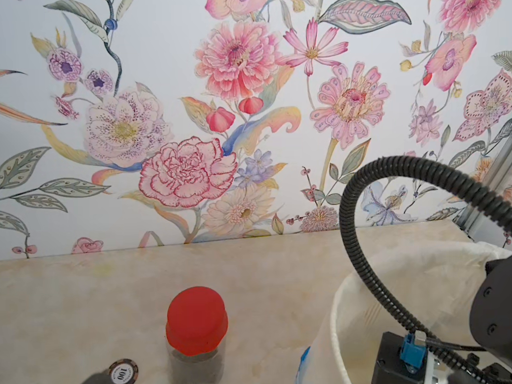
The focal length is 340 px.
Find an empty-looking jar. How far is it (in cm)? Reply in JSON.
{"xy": [197, 324], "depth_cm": 37.8}
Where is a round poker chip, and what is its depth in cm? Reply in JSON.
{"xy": [123, 371], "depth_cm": 45.0}
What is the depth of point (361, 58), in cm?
55.2
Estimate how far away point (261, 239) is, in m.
0.70
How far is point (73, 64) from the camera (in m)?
0.42
